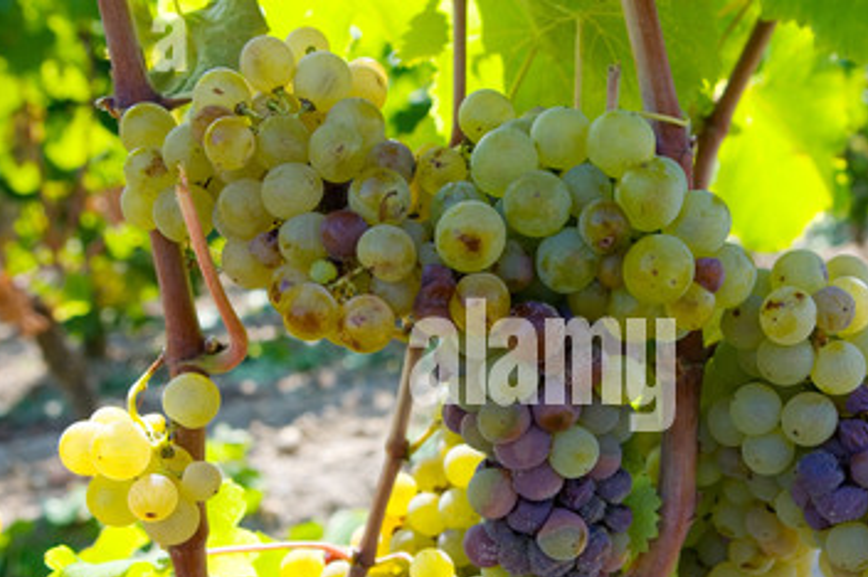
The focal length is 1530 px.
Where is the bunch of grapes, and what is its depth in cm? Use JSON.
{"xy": [837, 472], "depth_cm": 33.1}
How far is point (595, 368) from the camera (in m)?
0.31
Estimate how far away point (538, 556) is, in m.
0.32
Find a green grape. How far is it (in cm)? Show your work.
Pixel: (659, 270)
Edges: (625, 284), (691, 252)
Span in pixels = sqrt((691 - 625)^2 + (284 - 252)^2) = 73 px
Real span ≈ 1.5 cm
Depth = focal length * real span / span in pixels = 1530 * 1.5 / 73 = 31.4 cm
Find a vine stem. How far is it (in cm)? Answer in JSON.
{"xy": [380, 494], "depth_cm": 39.6}
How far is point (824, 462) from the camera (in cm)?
33.2
